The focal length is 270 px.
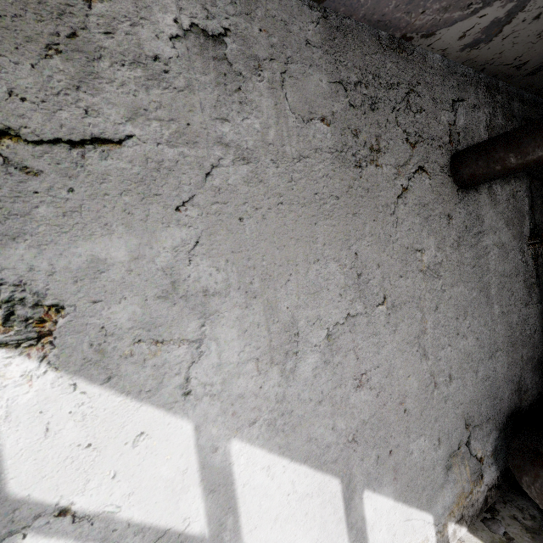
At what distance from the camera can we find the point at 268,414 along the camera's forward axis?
250 centimetres

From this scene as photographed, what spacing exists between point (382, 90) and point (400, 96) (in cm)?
35

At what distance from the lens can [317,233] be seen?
2.87m

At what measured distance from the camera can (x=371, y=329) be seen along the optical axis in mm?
3162

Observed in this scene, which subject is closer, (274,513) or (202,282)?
(202,282)

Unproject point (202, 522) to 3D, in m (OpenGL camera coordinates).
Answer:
(-0.56, -2.02, -2.18)

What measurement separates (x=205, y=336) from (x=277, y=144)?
194 centimetres

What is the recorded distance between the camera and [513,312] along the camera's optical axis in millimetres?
4816

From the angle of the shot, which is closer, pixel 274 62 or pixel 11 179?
pixel 11 179

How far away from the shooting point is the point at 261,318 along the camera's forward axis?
2514 millimetres

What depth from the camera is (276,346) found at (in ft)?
8.43

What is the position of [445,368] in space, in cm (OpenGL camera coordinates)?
(244, -136, -380)

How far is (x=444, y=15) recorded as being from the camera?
3404 mm

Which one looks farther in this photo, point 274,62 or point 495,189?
point 495,189

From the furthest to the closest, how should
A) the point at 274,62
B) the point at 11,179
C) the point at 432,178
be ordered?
the point at 432,178 → the point at 274,62 → the point at 11,179

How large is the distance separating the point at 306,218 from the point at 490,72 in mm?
4895

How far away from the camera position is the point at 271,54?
106 inches

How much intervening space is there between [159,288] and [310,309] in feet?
4.77

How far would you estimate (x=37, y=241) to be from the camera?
179 cm

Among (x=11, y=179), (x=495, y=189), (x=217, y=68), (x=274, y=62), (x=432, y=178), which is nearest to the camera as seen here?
(x=11, y=179)

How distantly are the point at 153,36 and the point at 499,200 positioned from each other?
562cm

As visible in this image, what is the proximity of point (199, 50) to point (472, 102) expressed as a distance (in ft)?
15.0

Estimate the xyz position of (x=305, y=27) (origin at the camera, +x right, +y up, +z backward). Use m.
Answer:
(0.37, 2.63, -2.92)
